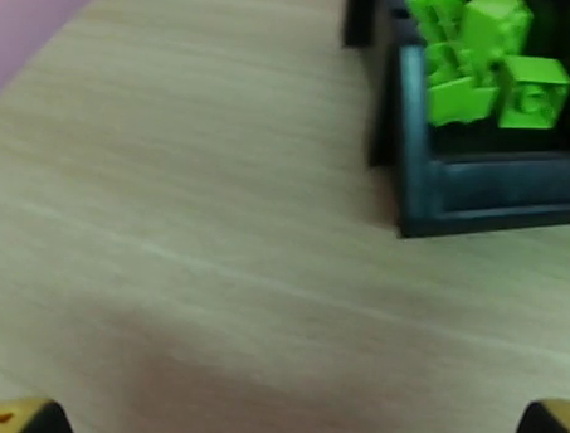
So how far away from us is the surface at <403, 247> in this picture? 8.2 inches.
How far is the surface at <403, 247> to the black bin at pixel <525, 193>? 2.1 inches.
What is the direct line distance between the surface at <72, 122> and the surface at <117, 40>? 2.8 inches.
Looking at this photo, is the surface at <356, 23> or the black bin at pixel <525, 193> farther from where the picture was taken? The surface at <356, 23>.
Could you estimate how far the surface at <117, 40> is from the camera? 11.5 inches.
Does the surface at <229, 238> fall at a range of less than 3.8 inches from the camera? Nope.
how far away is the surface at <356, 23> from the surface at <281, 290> 6.1 inches.
